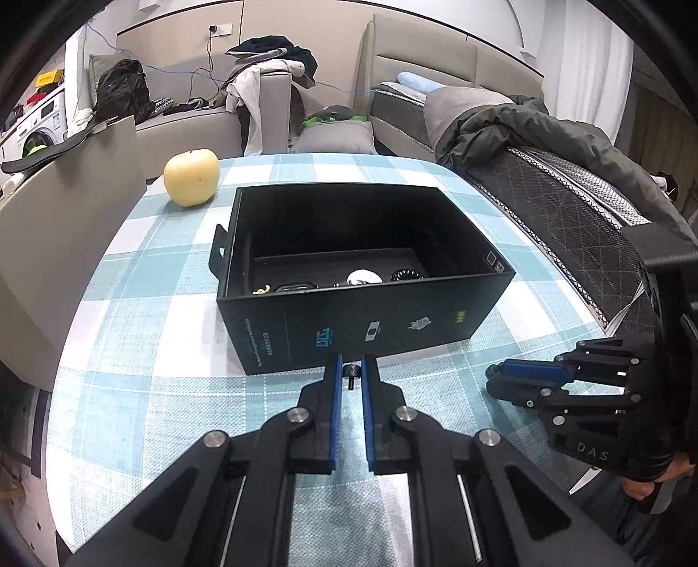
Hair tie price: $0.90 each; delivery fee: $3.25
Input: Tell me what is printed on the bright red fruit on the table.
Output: The fruit on the table is pale yellow, not bright red, and no print is visible on it.
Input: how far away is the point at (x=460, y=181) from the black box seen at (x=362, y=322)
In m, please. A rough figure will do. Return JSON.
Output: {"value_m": 0.45}
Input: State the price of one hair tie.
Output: One hair tie costs $0.90.
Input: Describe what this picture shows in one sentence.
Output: An open black box with a few small items inside sits on a checkered tablecloth beside a pale yellow fruit, with black gripper jaws in front and a bed and sofa in the background.
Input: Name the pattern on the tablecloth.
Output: Light blue and white checks
